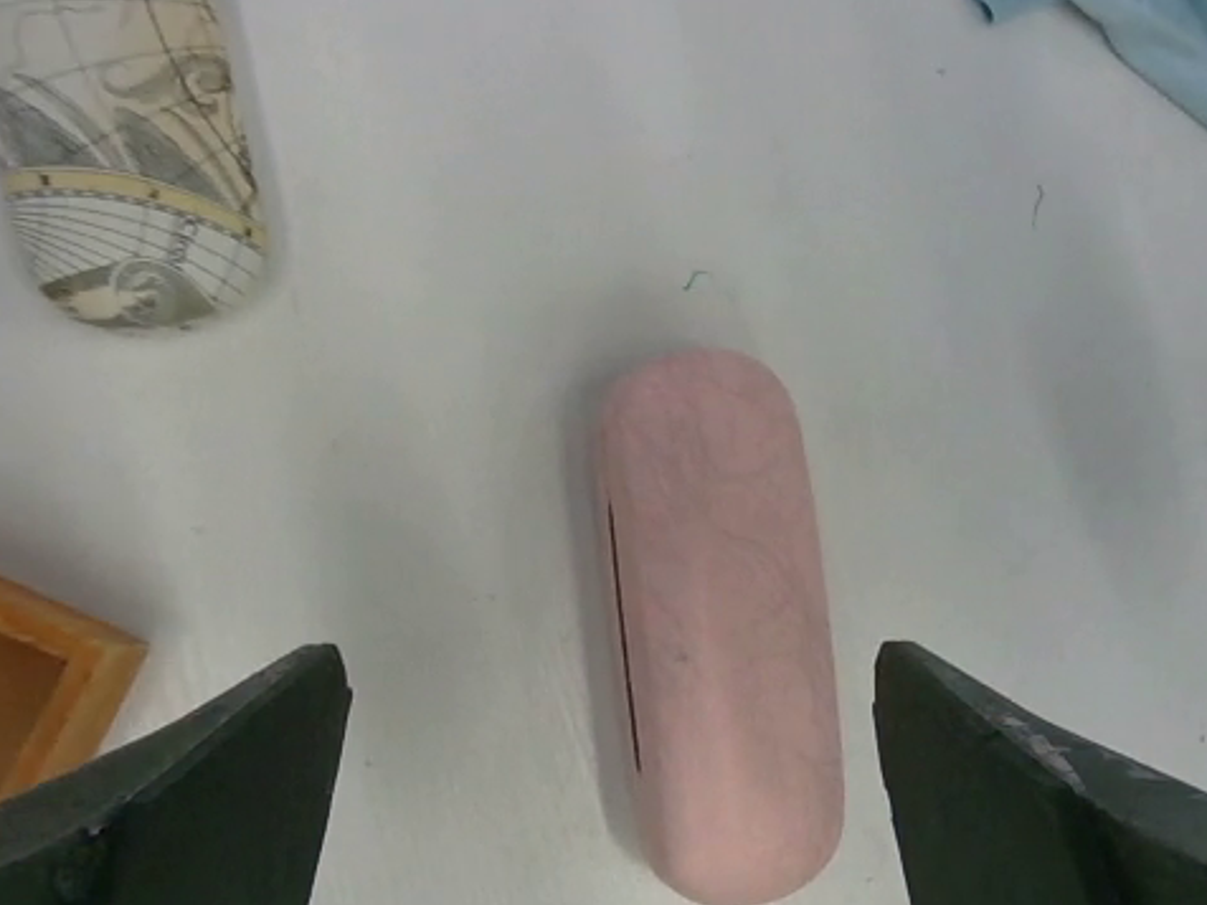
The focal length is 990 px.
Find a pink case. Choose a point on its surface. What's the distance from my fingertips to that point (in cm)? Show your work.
Where the fingertips would meet: pixel (605, 666), depth ≈ 14.9 cm
Pink case: pixel (716, 576), depth ≈ 26.7 cm
Forward = object depth − fingertip depth = 26.7 − 14.9 = 11.8 cm
Right of the fingertips ≈ 2.8 cm
Down from the fingertips ≈ -0.9 cm
Distance = √(forward² + right² + down²) = √(11.8² + 2.8² + (-0.9)²) = 12.2 cm
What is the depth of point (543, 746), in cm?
29.0
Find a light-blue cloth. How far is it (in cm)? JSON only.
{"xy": [1172, 13], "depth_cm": 36.4}
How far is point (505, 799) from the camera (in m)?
0.286
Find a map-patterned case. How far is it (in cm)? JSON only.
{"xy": [90, 26], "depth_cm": 24.0}
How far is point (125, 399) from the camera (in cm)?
26.9
